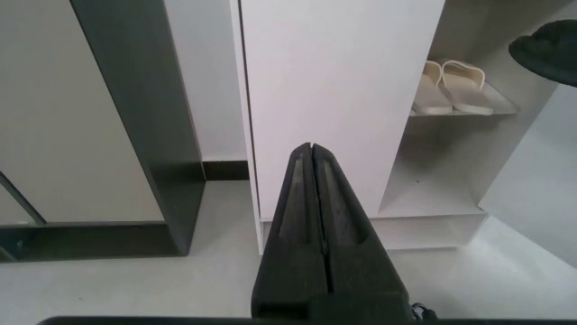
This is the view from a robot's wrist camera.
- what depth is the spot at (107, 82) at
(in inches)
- About 15.9 inches.
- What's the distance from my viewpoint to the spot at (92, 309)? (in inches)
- About 23.8 inches.
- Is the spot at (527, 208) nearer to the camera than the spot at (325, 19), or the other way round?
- The spot at (325, 19).
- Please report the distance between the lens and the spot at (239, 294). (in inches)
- About 25.0 inches.
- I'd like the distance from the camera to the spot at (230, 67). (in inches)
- About 26.5 inches.
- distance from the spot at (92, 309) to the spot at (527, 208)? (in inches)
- About 35.0 inches.
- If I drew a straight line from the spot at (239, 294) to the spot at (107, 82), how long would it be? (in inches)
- About 18.8 inches.
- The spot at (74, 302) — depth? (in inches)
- About 24.3 inches.
